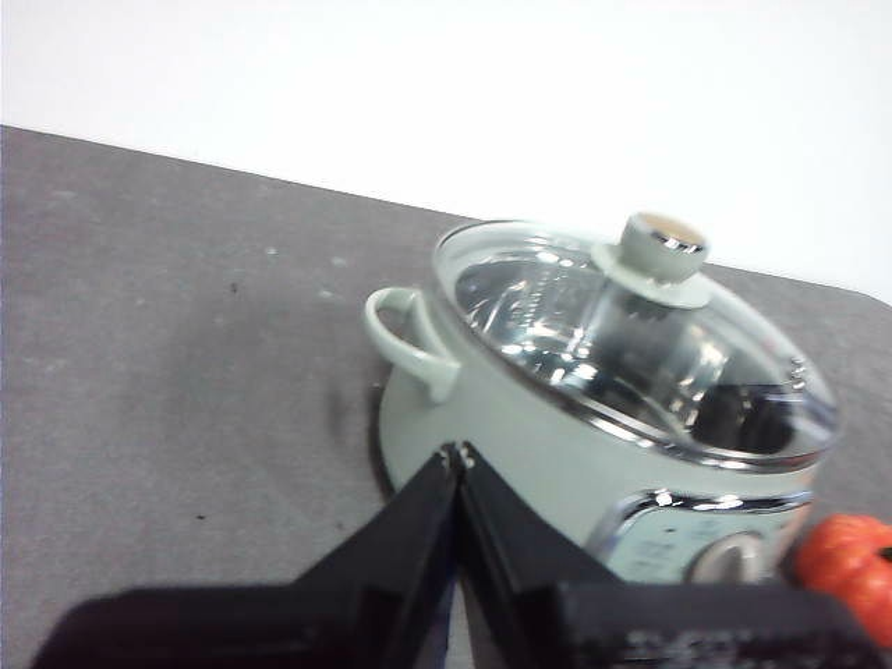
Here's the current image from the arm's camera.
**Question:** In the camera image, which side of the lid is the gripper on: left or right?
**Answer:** Left

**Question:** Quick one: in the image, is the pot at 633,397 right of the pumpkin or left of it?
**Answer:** Left

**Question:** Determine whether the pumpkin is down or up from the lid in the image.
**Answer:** Down

